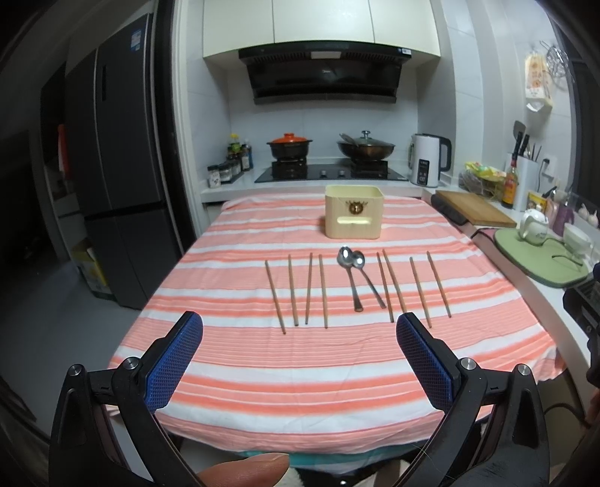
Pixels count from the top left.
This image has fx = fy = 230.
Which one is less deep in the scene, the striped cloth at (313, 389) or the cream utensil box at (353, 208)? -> the striped cloth
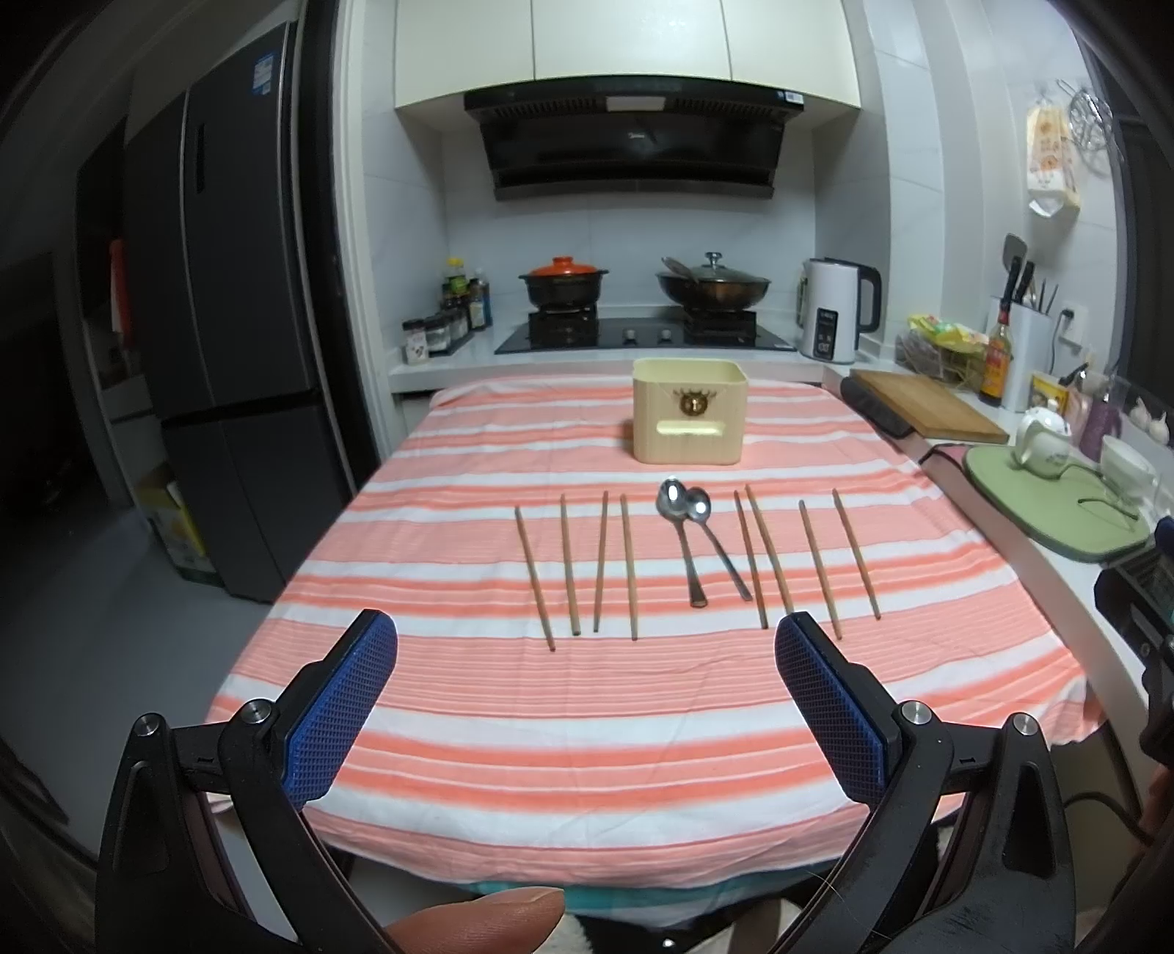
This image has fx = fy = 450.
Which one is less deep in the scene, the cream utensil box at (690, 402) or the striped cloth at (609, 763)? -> the striped cloth
